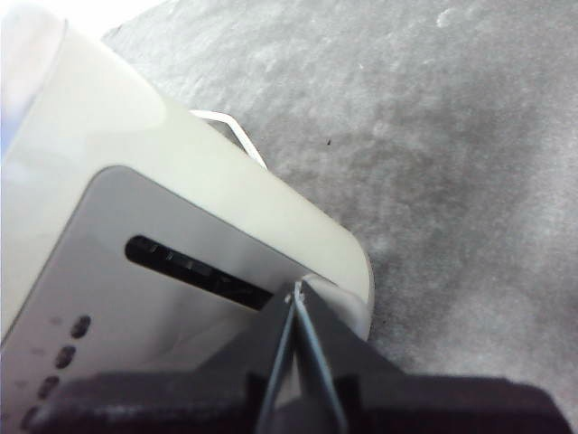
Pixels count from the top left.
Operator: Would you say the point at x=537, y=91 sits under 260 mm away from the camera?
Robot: yes
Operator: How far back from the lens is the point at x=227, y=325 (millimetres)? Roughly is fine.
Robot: approximately 130 mm
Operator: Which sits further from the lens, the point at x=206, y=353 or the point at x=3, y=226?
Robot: the point at x=206, y=353
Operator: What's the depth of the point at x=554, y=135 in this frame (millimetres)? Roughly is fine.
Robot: approximately 182 mm
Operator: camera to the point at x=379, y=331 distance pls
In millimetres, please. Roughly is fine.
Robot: approximately 193 mm
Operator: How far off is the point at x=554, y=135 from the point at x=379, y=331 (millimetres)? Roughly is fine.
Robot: approximately 118 mm
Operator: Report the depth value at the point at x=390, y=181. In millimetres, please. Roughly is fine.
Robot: approximately 225 mm
